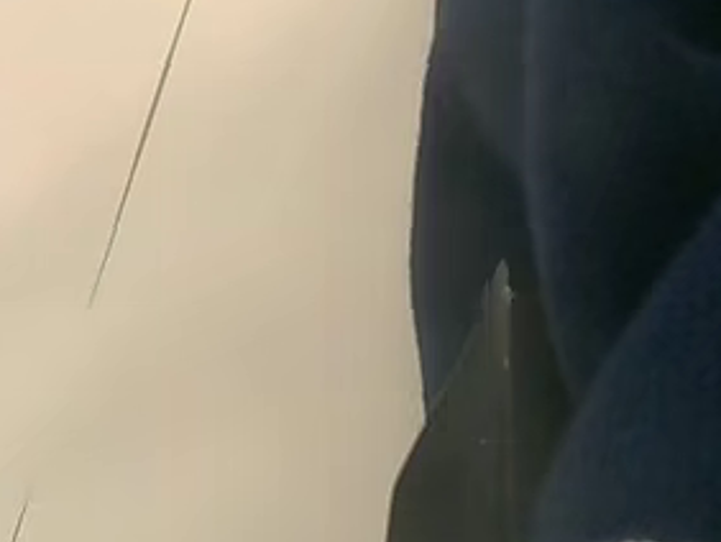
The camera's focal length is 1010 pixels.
Looking at this photo, what's the depth of pixel [423, 497]?
Approximately 62 millimeters.
camera to pixel [678, 131] distance pls
63 millimeters or so.
From pixel [612, 62], how far is pixel [655, 384]?
I'd say 24 millimeters.
quick q: pixel [650, 507] under 26 millimeters from the cam?
no
